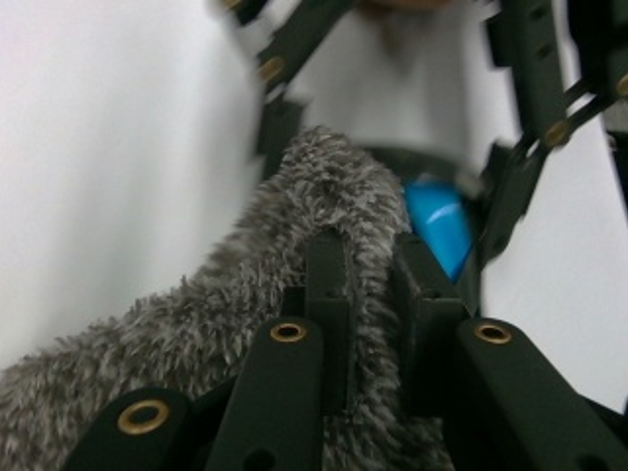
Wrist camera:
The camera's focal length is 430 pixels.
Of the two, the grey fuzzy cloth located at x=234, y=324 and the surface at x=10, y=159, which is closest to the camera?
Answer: The grey fuzzy cloth located at x=234, y=324 is closer.
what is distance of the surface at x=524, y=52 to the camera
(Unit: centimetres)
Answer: 12.0 centimetres.
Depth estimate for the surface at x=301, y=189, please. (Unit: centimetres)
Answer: I'd estimate 10.3 centimetres.
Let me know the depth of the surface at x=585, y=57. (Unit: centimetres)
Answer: Looks like 12.5 centimetres.
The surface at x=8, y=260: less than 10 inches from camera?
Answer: yes
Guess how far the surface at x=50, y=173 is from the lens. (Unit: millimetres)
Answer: About 160 millimetres from the camera.
